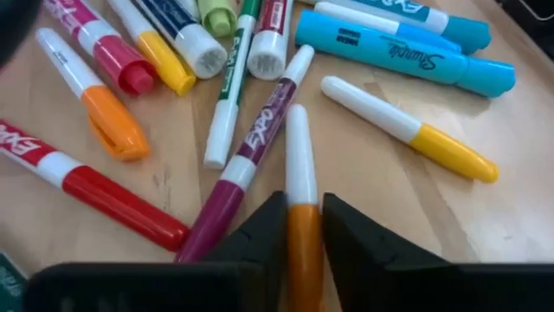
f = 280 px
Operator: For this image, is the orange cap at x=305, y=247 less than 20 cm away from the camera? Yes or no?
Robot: yes
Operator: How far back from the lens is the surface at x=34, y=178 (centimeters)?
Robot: 10.4 cm
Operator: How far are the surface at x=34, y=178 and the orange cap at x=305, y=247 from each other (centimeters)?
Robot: 10.3 cm
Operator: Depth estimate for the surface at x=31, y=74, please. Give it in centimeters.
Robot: 12.5 cm
